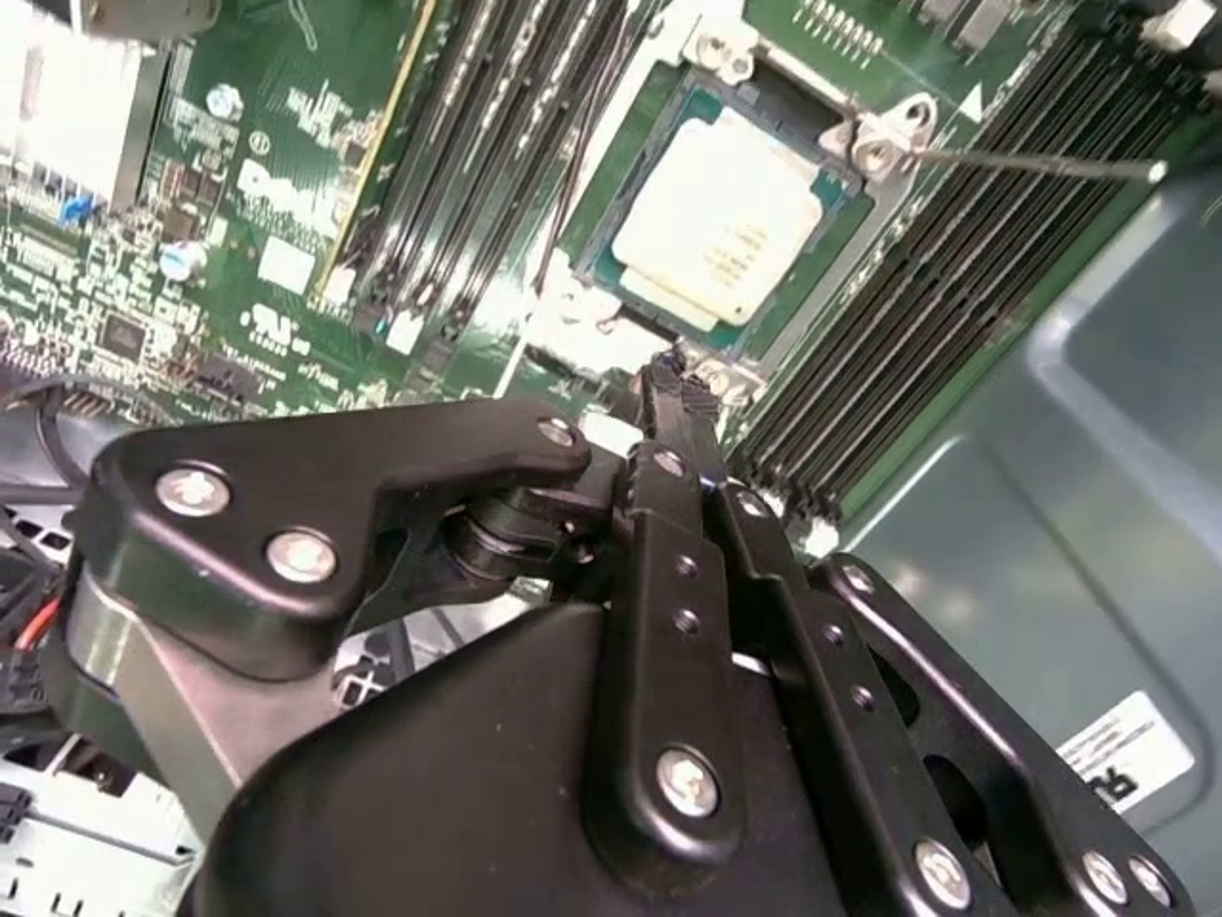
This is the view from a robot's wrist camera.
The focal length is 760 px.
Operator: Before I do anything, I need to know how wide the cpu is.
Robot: About 4.2 cm
